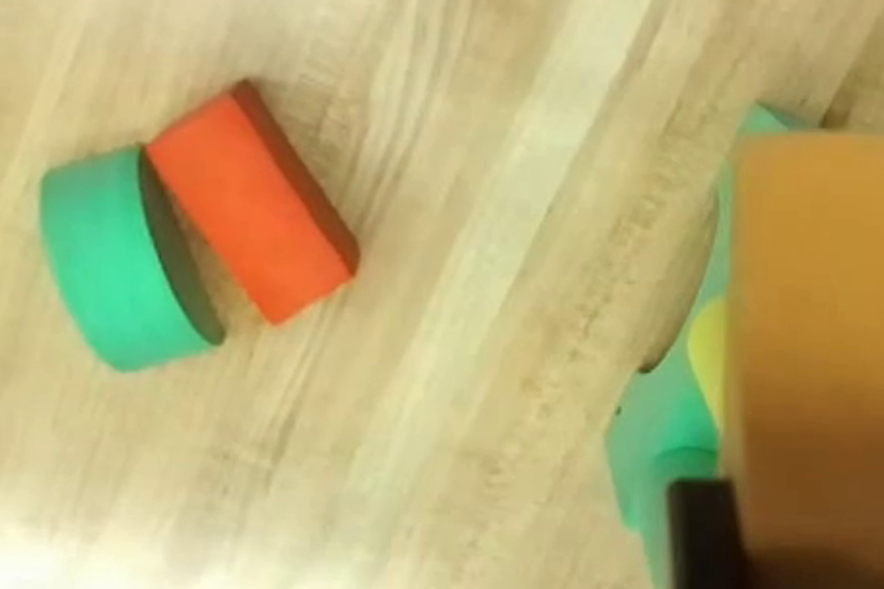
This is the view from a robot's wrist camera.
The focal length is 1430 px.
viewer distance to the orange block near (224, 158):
488 mm
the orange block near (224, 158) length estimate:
74 mm
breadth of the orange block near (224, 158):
43 mm
